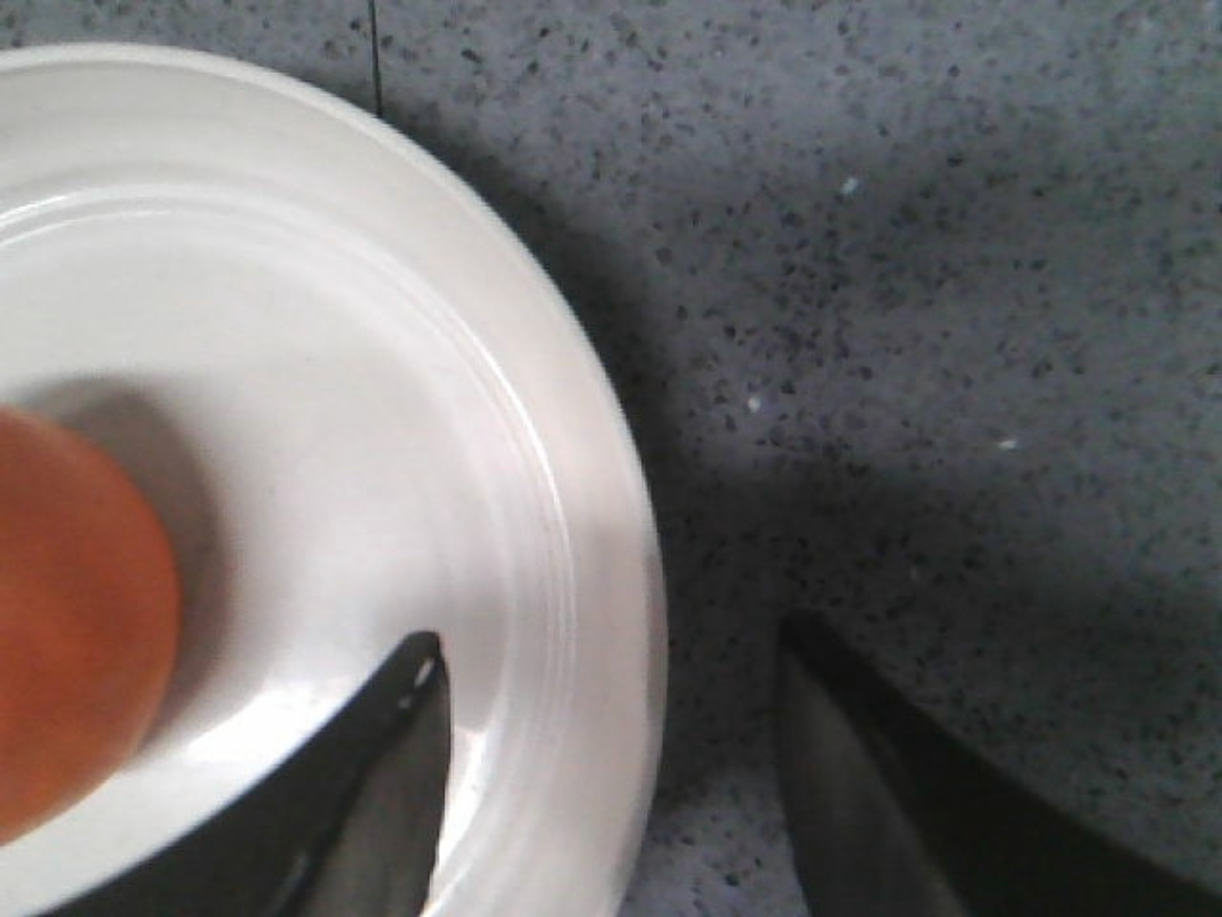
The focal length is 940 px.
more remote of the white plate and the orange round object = The white plate
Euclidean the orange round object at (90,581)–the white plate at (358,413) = 59 millimetres
